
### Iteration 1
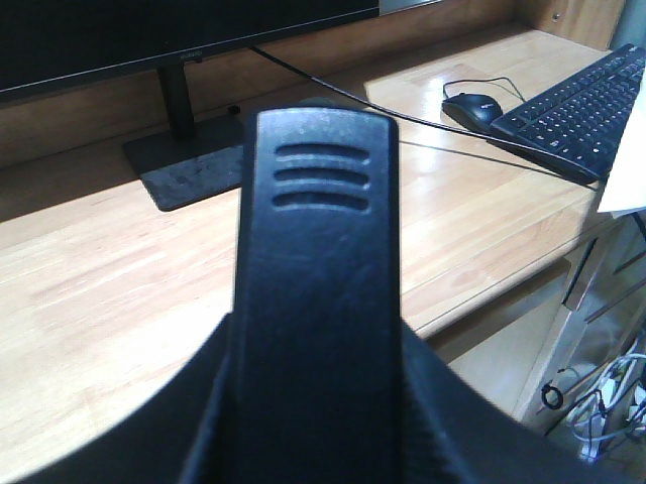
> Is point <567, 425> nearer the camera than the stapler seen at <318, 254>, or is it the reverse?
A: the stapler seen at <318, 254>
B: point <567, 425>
A
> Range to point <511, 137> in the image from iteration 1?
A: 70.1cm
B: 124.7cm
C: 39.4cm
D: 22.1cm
A
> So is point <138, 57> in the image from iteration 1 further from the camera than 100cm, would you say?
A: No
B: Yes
A

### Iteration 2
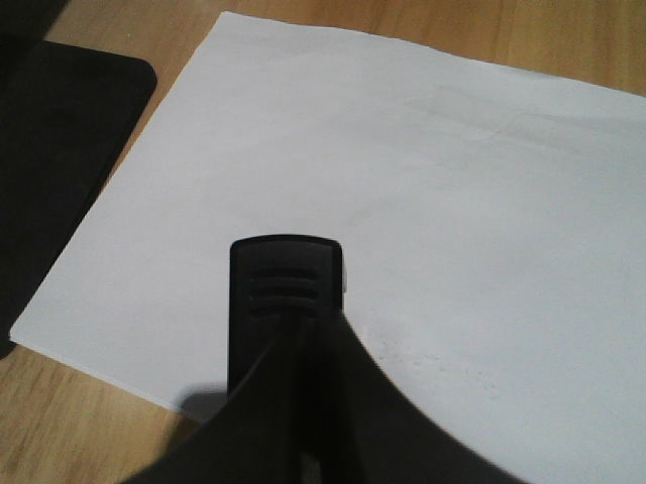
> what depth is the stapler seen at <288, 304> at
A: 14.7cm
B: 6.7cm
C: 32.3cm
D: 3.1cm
A
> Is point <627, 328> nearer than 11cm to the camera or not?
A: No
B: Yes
A
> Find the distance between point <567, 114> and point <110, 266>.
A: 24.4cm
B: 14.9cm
A
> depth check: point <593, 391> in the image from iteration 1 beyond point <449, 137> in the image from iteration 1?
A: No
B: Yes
B
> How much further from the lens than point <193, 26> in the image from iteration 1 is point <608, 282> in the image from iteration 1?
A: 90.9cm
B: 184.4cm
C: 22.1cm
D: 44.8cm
C

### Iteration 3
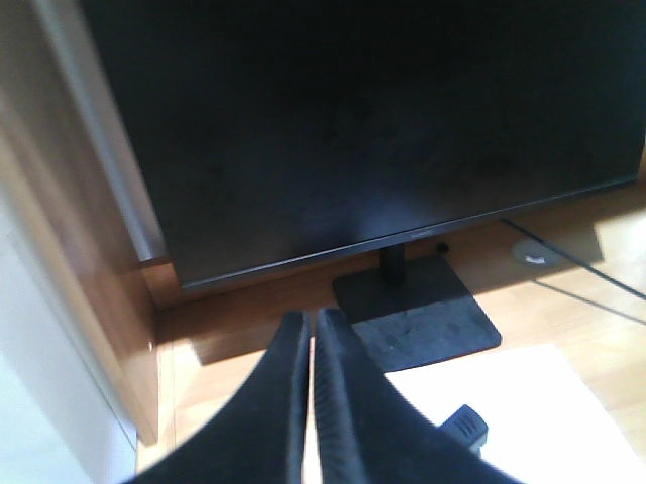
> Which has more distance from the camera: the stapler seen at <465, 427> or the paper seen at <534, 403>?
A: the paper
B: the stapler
A
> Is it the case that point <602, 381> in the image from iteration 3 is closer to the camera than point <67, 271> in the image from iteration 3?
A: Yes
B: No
B

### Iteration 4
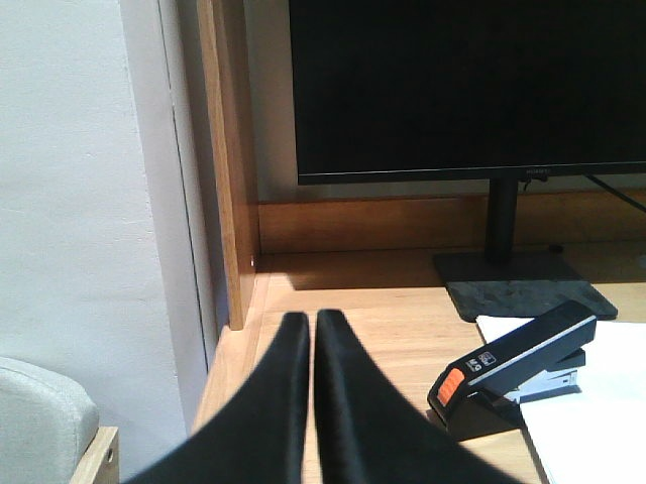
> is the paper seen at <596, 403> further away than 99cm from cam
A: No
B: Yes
A
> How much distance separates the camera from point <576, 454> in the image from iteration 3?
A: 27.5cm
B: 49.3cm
B
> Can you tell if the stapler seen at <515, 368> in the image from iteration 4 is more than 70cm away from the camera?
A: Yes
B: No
B
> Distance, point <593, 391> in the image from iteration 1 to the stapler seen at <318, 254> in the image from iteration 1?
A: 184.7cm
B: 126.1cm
B
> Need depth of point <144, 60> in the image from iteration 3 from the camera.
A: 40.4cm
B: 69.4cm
A
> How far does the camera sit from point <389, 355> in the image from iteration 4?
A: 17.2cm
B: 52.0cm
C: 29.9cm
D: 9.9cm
B
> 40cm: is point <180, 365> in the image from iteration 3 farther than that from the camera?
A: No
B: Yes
B
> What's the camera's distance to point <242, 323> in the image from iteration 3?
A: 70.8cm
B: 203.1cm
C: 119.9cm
A
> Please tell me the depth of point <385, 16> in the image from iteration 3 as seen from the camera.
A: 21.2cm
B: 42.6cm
B
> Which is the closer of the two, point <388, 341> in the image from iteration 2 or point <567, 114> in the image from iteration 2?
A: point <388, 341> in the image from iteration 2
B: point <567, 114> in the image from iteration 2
A
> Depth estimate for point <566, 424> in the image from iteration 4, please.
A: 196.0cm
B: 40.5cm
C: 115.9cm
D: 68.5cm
B
